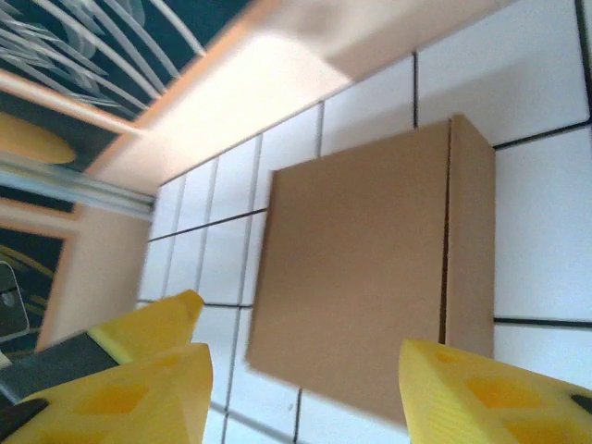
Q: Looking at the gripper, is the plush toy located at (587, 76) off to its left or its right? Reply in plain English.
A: I can't spot any plush toy.
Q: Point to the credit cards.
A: I can't spot any credit cards.
Q: Distance, please: fingertips to the paper box located at (362, 277). Reply in plain English.
A: Close to 12.0 cm.
